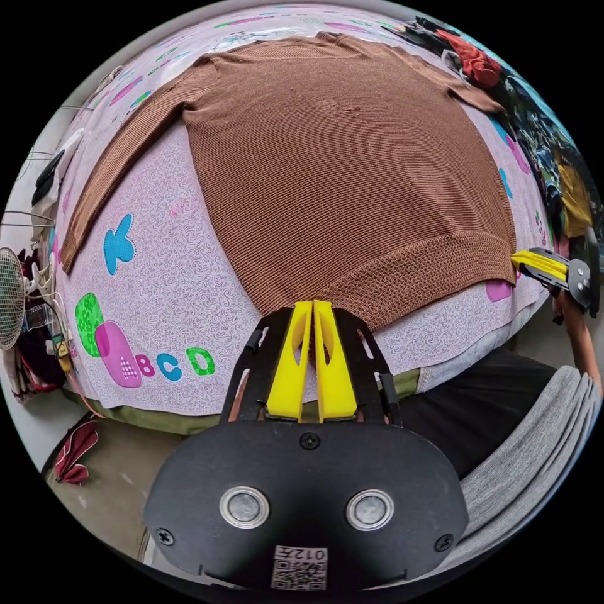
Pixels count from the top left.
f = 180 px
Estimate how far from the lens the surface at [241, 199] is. 15.8 cm
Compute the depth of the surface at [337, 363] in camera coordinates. 8.0 cm
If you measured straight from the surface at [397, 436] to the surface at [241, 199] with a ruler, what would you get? 21.5 cm
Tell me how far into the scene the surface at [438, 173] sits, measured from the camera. 14.7 cm
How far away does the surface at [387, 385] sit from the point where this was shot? 7.1 cm
